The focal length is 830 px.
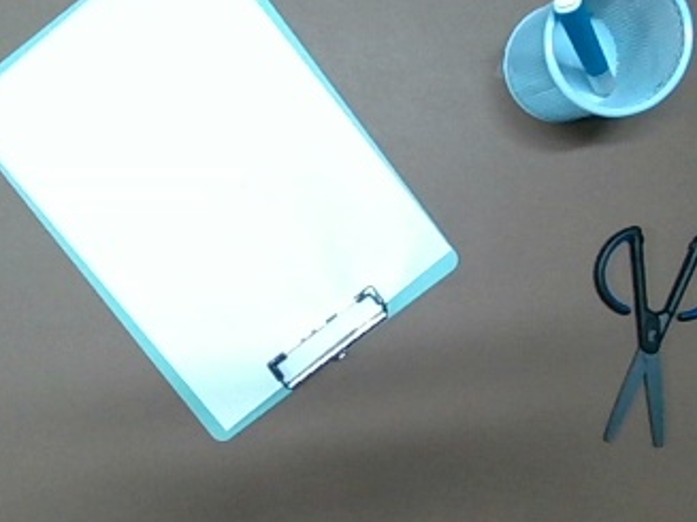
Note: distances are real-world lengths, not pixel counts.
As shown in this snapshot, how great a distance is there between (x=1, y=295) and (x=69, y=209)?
8.0 cm

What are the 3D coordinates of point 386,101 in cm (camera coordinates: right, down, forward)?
(2.6, -11.2, 59.4)

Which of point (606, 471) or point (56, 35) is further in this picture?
point (606, 471)

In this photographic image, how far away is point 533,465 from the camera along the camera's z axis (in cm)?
61.6

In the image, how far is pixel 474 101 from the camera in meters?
0.598

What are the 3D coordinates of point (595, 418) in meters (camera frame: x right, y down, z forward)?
(0.183, 0.118, 0.618)

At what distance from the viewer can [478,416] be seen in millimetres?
611

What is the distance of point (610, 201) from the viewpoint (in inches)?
23.99

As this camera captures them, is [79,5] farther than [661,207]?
No

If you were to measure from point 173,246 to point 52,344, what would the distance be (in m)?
0.115

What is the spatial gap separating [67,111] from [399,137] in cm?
23.6

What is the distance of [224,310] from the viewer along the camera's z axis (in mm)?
592

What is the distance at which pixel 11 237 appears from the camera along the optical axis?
0.579 m

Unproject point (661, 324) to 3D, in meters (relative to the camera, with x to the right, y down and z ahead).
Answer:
(0.228, 0.048, 0.614)

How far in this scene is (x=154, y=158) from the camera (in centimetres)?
58.2

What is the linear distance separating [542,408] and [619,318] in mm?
86

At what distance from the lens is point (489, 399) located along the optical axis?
61.1 centimetres

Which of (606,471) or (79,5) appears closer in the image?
(79,5)

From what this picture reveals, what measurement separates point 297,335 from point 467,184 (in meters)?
0.164

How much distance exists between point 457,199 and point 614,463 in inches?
9.10

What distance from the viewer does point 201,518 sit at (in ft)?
1.970
